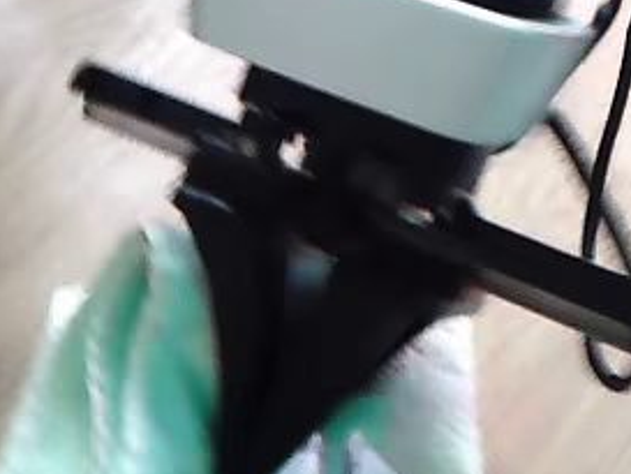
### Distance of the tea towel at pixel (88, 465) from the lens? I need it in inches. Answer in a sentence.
The tea towel at pixel (88, 465) is at a depth of 10.9 inches.

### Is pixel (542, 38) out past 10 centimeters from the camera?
yes

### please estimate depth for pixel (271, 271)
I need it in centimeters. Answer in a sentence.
The distance between the lens and pixel (271, 271) is 26.9 centimeters.

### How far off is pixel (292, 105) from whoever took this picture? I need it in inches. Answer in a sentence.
Pixel (292, 105) lies at roughly 10.0 inches from the camera.

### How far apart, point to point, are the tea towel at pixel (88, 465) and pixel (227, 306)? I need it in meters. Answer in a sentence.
The Euclidean distance from the tea towel at pixel (88, 465) to pixel (227, 306) measures 0.057 meters.

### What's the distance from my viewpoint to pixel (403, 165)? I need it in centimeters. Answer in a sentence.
From the viewpoint of this photo, pixel (403, 165) is 25.1 centimeters away.

